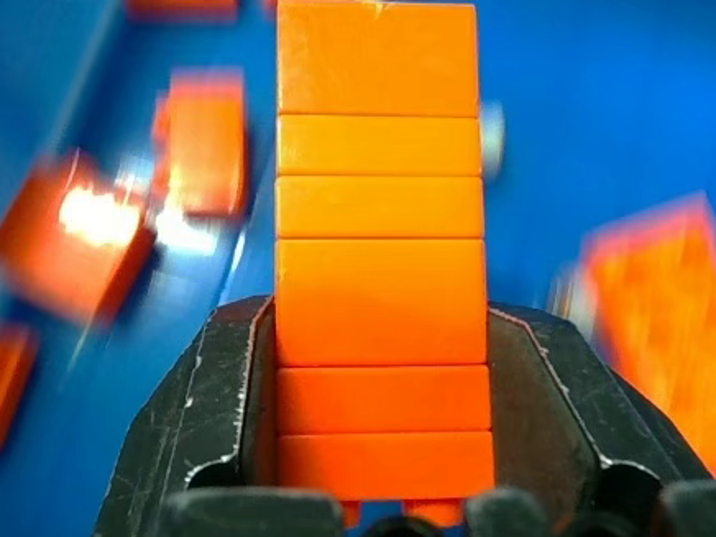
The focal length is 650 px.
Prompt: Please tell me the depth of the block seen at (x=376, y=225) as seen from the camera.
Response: 9.8 cm

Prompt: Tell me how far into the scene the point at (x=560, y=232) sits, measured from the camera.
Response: 17.7 cm

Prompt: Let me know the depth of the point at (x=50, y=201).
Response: 14.6 cm

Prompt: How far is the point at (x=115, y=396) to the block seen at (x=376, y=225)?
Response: 8.8 cm

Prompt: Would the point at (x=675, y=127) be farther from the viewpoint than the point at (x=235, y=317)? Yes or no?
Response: yes

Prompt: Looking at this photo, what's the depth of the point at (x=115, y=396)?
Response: 15.0 cm

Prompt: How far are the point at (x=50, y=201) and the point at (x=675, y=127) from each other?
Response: 17.0 cm

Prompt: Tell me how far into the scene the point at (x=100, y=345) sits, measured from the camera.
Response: 15.2 cm

